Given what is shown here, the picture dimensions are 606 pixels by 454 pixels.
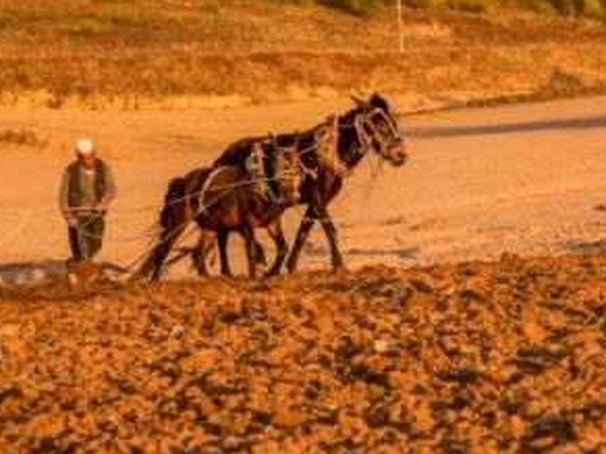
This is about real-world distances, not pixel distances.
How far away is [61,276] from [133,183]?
14516mm

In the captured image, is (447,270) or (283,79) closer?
(447,270)

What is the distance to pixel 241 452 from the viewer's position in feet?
24.7

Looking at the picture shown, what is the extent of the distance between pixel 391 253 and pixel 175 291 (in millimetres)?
4467

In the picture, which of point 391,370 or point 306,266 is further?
point 306,266

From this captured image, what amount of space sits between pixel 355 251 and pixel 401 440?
35.8ft

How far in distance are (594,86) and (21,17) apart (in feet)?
80.8

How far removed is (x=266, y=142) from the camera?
14861 millimetres

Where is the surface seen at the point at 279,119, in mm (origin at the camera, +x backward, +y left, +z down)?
(-46156, 753, -3417)

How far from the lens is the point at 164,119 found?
4495 cm

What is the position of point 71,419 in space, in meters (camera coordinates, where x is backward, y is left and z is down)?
(-8.69, 1.34, 1.12)

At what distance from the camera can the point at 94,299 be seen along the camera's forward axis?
13.7 m

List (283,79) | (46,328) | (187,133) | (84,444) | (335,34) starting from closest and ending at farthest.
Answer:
1. (84,444)
2. (46,328)
3. (187,133)
4. (283,79)
5. (335,34)

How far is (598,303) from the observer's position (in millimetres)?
10598

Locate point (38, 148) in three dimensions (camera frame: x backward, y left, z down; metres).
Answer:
(-38.27, 6.84, -2.06)

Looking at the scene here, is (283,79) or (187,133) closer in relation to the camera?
(187,133)

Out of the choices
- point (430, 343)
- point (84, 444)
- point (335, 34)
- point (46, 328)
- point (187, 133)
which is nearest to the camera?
point (84, 444)

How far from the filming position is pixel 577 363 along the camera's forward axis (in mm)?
8804

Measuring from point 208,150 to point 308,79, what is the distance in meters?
13.9

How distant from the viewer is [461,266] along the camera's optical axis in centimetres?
1421

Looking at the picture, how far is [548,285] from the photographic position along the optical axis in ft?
38.2

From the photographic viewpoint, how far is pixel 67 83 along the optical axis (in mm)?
47828

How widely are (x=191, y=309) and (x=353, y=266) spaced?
4.69m
